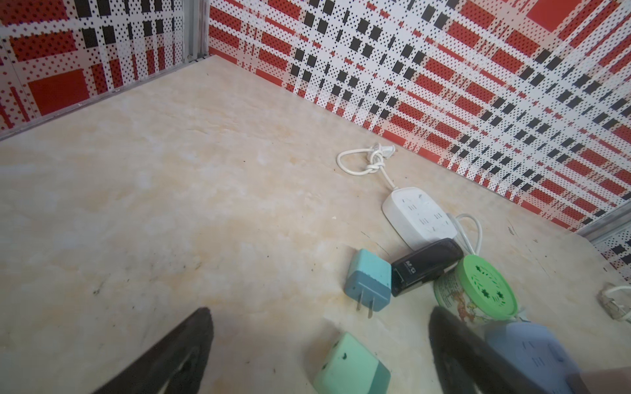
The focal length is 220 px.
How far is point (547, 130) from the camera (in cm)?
55.2
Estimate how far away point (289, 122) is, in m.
0.422
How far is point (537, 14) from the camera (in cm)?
42.4
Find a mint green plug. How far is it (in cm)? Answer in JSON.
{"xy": [353, 372], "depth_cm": 16.1}
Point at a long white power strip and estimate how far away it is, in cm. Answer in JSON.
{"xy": [419, 220], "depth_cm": 31.9}
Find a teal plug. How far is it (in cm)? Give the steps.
Position in the image: (369, 278)
Endpoints: (357, 301), (383, 260)
Size in the image = √((383 - 357)² + (301 - 260)²) = 49 px
Actual size ≈ 5.0 cm
Depth = focal length × actual size / size in the image = 220 × 5.0 / 49 = 22.4 cm
